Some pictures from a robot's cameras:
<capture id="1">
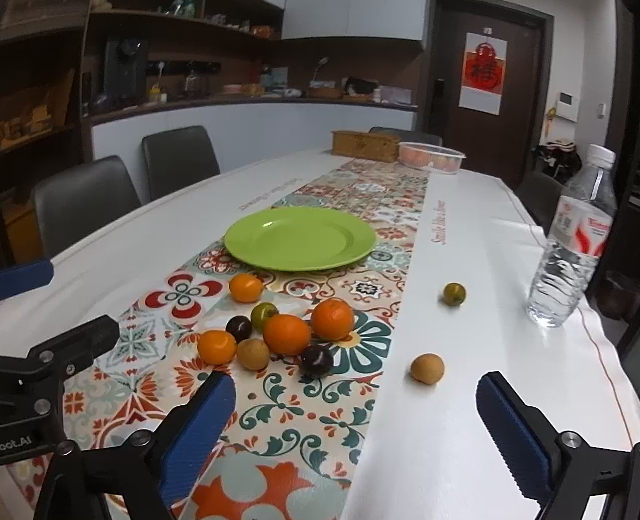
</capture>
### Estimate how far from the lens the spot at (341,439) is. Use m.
0.190 m.

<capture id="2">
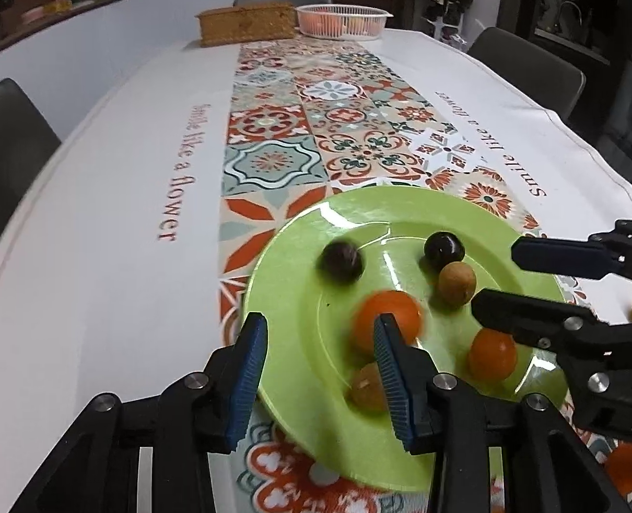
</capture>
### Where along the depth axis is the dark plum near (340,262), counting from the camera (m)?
0.201 m.

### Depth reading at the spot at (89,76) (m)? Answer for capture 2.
1.003 m.

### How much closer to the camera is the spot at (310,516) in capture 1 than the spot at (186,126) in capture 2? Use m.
0.231 m.

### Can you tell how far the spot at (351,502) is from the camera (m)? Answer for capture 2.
0.129 m.

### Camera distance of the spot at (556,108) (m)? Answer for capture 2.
0.451 m.

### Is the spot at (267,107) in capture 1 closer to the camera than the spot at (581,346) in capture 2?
No.

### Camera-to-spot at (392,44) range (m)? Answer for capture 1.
1.780 m.

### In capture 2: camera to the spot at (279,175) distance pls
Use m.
0.294 m.

